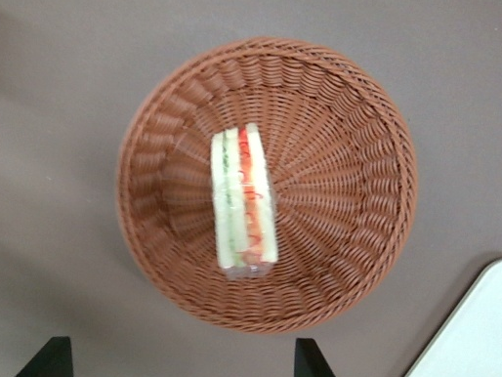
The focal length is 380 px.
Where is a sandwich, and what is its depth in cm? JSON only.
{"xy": [241, 200], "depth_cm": 33.1}
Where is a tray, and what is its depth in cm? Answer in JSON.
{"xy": [481, 373], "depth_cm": 45.3}
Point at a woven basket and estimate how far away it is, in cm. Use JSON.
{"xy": [344, 168], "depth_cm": 39.7}
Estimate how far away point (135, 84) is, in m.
0.409
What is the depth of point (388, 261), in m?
0.373
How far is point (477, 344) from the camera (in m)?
0.444
